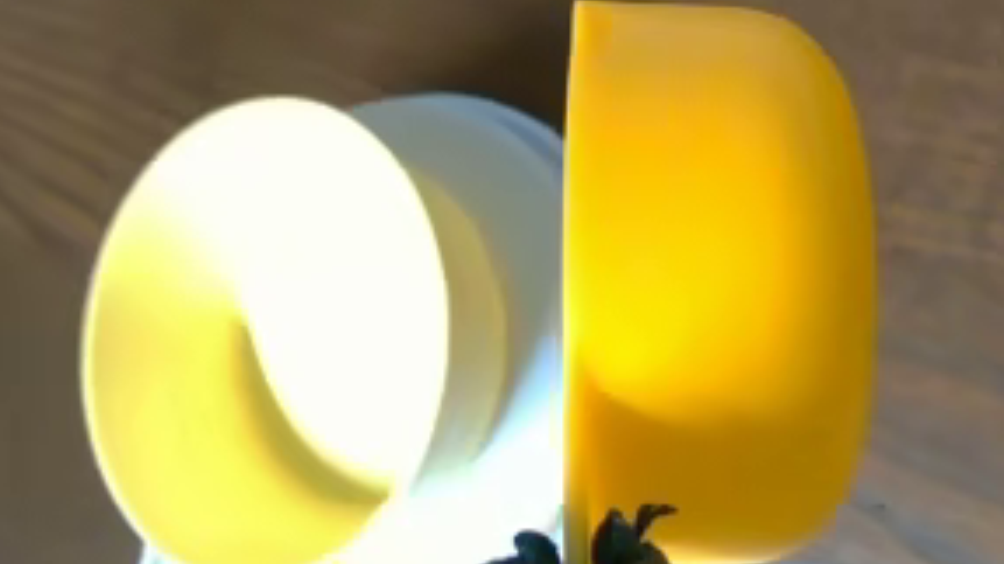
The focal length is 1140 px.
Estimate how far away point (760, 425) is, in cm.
10.5
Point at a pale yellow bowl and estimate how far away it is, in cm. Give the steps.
Location: (295, 296)
Edges: (152, 162), (390, 500)
Apparent size = √((390 - 152)² + (500 - 162)²) = 413 px
Real size ≈ 10.9 cm
Distance from the camera = focal length · real size / apparent size = 1140 · 10.9 / 413 = 30.1 cm
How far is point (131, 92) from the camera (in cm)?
43.8
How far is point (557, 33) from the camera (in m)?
0.345
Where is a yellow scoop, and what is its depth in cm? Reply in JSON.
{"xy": [715, 155], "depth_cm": 10.9}
